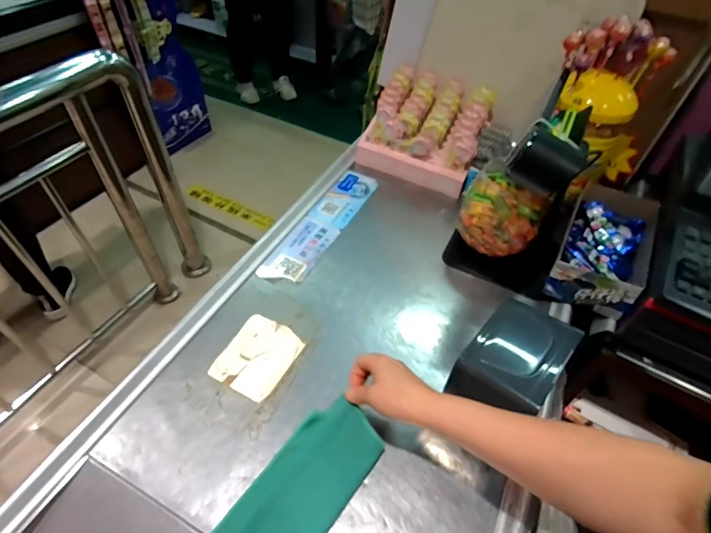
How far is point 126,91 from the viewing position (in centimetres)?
114.8

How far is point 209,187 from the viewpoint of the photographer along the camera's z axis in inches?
81.51

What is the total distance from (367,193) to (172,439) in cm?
55.9

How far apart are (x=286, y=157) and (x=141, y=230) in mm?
903

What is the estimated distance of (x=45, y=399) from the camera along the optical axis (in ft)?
4.327

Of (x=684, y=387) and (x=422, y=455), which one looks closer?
(x=422, y=455)

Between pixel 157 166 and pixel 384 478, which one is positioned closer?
pixel 384 478

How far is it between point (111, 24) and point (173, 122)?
52.5 cm

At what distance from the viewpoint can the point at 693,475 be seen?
30.7 cm

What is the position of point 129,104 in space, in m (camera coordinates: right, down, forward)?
(-0.633, -0.454, 1.174)

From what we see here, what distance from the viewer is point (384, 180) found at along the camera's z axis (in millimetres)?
916

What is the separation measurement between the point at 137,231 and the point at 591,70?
130.7 cm

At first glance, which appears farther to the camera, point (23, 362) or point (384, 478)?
point (23, 362)

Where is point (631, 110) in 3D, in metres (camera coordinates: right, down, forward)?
(0.459, -0.259, 0.698)

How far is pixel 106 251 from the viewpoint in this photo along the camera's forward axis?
1.615 metres

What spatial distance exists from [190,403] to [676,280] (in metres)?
0.671

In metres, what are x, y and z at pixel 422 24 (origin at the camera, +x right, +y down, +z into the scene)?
(0.139, -0.502, 0.870)

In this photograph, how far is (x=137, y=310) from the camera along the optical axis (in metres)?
1.542

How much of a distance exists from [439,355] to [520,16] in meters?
0.659

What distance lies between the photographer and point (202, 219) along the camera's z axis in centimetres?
190.9

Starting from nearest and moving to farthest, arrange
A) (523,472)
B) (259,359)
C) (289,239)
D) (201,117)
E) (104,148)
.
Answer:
1. (523,472)
2. (259,359)
3. (289,239)
4. (104,148)
5. (201,117)

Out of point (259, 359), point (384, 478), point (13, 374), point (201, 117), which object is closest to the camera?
point (384, 478)

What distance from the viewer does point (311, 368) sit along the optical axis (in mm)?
600
